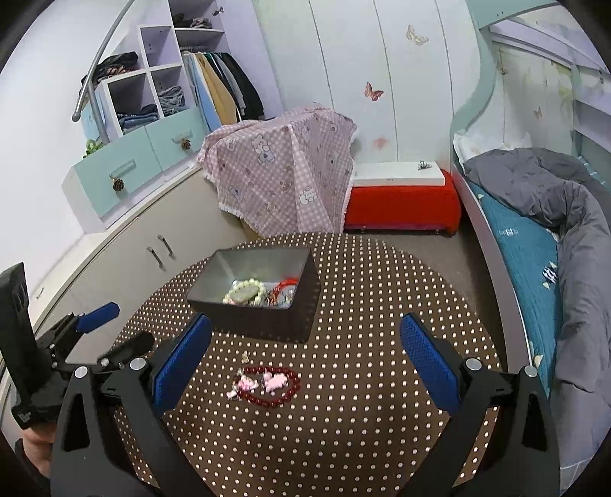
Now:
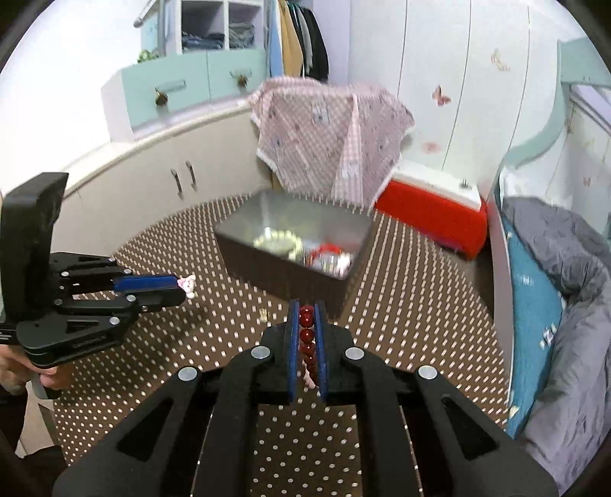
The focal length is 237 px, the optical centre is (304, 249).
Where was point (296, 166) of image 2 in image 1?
[259, 207]
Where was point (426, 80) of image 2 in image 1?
[354, 81]
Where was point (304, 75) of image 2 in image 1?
[241, 118]
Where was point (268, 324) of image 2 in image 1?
[252, 361]
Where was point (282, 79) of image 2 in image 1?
[221, 130]
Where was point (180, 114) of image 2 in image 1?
[139, 193]
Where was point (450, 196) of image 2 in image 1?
[413, 182]
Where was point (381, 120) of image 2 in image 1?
[323, 137]
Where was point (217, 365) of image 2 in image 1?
[219, 405]
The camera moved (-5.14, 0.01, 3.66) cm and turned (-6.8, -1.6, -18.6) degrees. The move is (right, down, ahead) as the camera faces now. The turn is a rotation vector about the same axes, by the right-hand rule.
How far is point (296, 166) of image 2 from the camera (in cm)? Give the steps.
Match in image 1: (259, 207)
Lens distortion: small
Corrected for the turn = (259, 207) rotated by (6.8, 1.6, 18.6) degrees = (285, 166)
Disparity in x = 285 − 296 = -11 px
Pixels from centre = 285 − 304 = -19 px
Depth = (focal length × move right − pixels from centre × move ahead) ÷ disparity = (237 × (-5.14) − (-19) × 3.66) ÷ (-11) = (-1218.18 − (-69.54)) ÷ (-11) = -1148.64 ÷ (-11) = 104.4 cm
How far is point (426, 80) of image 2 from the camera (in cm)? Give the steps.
Match in image 1: (354, 81)
Lens distortion: too large to triangulate
Depth ≈ 100.8 cm
